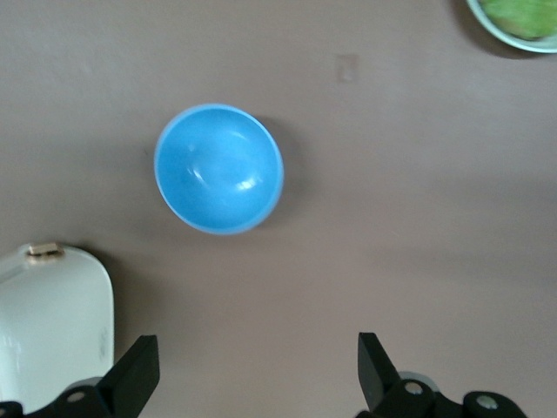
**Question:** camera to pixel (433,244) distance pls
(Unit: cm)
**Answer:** 41.3 centimeters

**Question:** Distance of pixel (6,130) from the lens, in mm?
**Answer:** 408 millimeters

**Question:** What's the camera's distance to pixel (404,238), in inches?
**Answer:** 16.3 inches

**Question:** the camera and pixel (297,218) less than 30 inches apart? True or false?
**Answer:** true

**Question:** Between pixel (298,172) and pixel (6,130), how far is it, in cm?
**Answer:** 35.9 centimeters

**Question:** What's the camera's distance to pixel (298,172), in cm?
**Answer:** 40.1 centimeters

